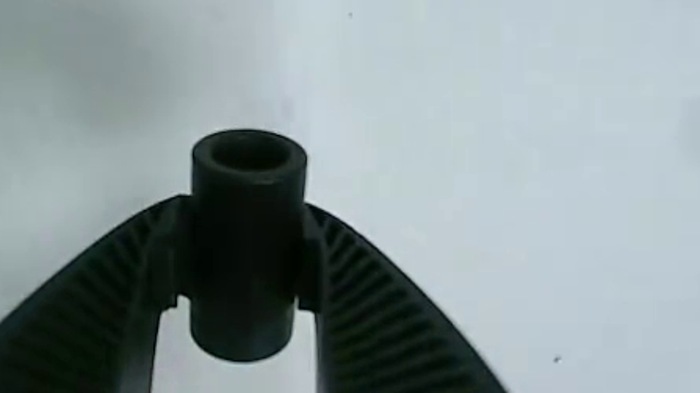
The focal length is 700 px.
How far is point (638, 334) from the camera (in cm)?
19.0
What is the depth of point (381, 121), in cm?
17.1
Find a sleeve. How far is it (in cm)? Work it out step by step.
Position in the image: (249, 177)
Edge pixels: (243, 362), (251, 130)
Span in the image = √((251 - 243)² + (362 - 130)²) = 232 px
Actual span ≈ 4.3 cm
Distance = focal length × actual span / span in the image = 700 × 4.3 / 232 = 13.0 cm
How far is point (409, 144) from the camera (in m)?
0.172
